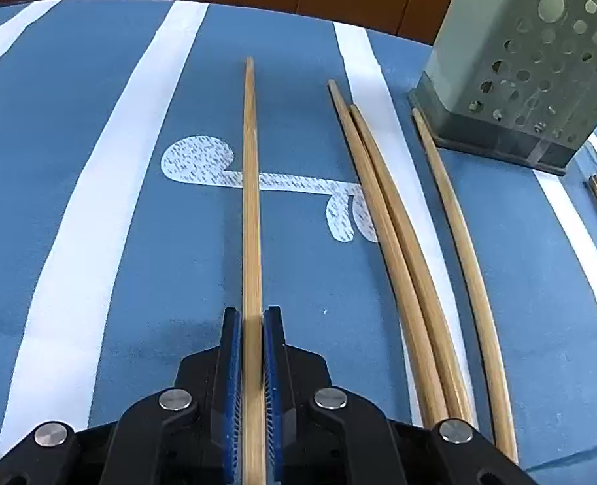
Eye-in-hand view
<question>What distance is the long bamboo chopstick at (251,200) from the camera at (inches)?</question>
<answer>Depth: 6.3 inches.</answer>
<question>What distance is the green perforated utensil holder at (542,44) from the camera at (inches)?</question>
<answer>Depth: 6.6 inches.</answer>
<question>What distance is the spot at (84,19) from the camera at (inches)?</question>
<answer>Depth: 9.2 inches.</answer>
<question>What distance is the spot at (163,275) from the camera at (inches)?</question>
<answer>Depth: 5.3 inches.</answer>
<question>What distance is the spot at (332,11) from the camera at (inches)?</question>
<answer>Depth: 47.1 inches.</answer>
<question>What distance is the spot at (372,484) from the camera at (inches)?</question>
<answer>Depth: 2.2 inches.</answer>
